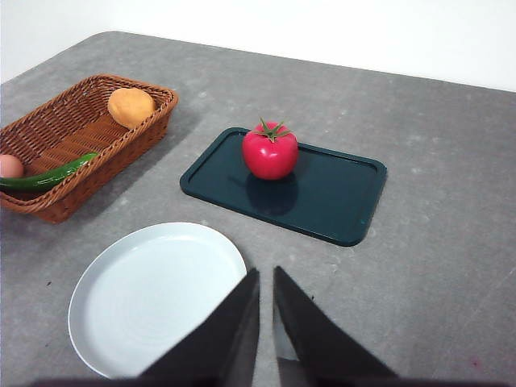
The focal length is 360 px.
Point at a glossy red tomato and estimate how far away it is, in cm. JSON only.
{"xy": [269, 150], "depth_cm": 47.2}
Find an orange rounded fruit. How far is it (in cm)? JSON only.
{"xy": [130, 106], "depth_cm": 56.0}
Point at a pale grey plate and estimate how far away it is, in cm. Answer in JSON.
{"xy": [153, 290], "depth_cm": 40.0}
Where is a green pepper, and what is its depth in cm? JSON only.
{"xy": [44, 177], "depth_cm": 49.0}
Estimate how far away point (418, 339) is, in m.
0.355
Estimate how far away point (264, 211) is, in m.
0.476
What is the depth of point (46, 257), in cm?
44.5
